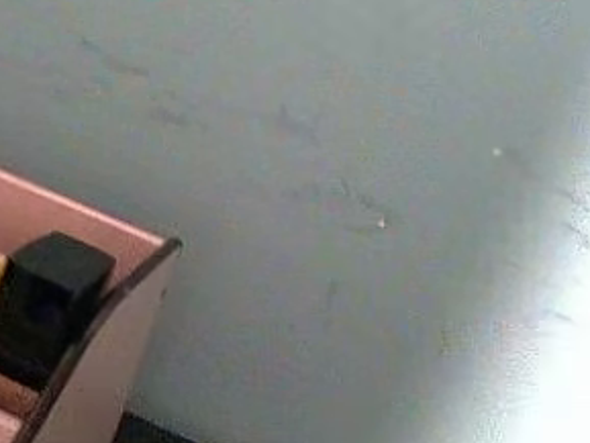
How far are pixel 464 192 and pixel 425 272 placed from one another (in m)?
0.045

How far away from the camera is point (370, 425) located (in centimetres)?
45.0

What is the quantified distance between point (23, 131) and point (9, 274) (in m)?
0.204

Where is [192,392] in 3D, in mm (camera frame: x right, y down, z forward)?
(-59, 99, 457)

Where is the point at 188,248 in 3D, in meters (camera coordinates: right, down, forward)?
(-0.058, 0.015, 0.434)

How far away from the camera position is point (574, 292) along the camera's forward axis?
419mm

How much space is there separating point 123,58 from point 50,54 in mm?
40

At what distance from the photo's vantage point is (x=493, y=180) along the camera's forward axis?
0.409 m

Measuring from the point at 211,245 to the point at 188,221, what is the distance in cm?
1.8

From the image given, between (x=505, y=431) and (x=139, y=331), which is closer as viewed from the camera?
(x=139, y=331)

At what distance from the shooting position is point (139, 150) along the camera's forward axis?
42.2cm

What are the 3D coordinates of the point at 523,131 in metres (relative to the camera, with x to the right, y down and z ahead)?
(0.105, -0.041, 0.401)

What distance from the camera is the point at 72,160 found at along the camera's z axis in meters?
0.428

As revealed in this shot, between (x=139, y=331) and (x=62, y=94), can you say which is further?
(x=62, y=94)

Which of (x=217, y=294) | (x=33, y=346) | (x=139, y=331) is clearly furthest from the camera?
(x=217, y=294)

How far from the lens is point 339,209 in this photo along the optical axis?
0.420 metres

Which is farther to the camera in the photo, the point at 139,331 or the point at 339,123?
the point at 339,123

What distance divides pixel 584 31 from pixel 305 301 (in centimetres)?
18.2

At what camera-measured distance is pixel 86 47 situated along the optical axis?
41.2 cm

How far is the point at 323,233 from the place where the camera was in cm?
42.4

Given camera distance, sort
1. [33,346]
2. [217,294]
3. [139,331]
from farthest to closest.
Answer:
[217,294] → [139,331] → [33,346]

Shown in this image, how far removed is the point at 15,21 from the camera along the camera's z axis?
0.412 meters

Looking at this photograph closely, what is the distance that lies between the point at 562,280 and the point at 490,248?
38mm
